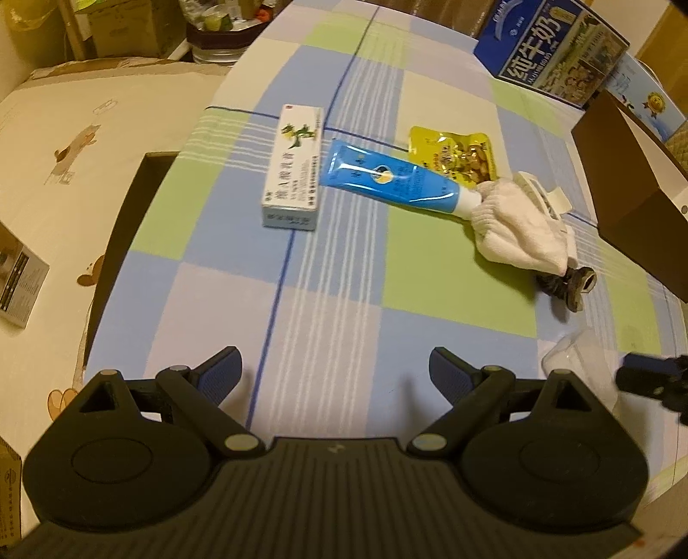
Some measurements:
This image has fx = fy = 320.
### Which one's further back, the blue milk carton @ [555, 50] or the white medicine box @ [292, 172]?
I'd go with the blue milk carton.

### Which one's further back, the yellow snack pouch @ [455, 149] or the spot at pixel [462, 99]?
I'd go with the spot at pixel [462, 99].

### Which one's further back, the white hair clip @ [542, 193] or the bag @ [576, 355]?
I'd go with the white hair clip.

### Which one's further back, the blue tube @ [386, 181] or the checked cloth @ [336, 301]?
I'd go with the blue tube.

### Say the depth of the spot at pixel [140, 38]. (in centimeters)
Roughly 62.9 cm from the viewpoint.

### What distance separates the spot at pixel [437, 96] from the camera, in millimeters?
It's about 355 mm away.

